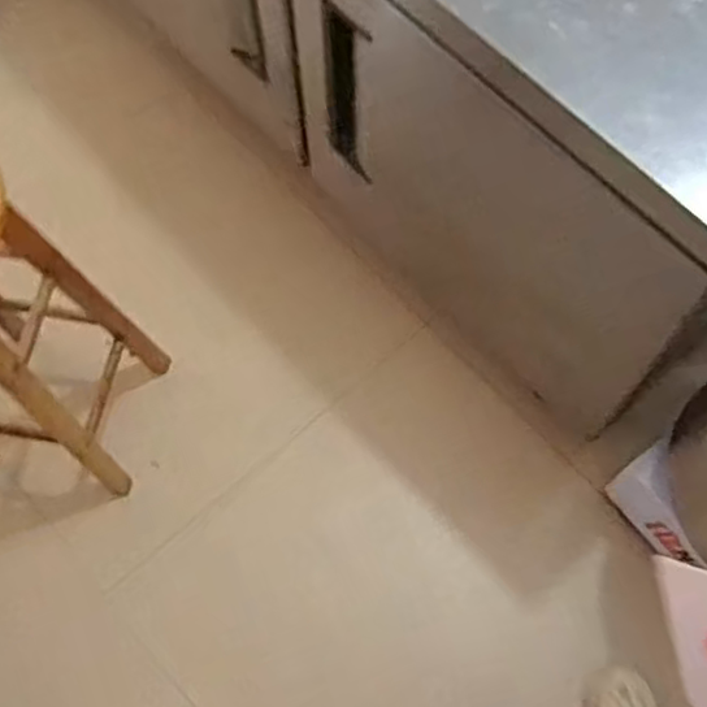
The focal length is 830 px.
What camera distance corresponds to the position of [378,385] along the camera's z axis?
5.283 ft

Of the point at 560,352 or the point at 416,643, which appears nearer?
the point at 560,352

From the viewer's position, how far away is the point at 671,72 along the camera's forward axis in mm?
918

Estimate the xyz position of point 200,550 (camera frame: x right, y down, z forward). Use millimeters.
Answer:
(-289, 375, 1555)

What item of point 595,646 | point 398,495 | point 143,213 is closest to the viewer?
point 595,646

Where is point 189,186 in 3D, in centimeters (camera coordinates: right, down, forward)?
(-34.5, -34.9, 180.1)

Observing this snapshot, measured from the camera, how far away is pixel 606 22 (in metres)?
0.951

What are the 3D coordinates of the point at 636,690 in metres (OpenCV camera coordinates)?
(0.469, 0.559, 1.316)

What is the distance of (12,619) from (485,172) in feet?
3.710

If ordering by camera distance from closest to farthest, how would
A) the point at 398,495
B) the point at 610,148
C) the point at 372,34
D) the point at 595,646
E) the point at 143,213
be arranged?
1. the point at 610,148
2. the point at 372,34
3. the point at 595,646
4. the point at 398,495
5. the point at 143,213

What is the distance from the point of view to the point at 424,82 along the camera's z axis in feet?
3.598

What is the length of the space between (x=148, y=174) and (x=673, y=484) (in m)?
1.236

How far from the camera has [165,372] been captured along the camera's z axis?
1622 millimetres

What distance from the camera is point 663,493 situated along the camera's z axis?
1295 mm

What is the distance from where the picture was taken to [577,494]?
151.4 cm

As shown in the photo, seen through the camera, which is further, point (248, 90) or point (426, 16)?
point (248, 90)

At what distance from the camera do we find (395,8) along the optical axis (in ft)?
3.410

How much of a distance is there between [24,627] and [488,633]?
0.843 meters

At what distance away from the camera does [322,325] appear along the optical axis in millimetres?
1637

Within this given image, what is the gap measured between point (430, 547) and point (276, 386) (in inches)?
17.09

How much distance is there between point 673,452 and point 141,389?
3.198ft

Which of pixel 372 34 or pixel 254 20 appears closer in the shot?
pixel 372 34

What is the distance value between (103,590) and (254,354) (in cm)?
52.5
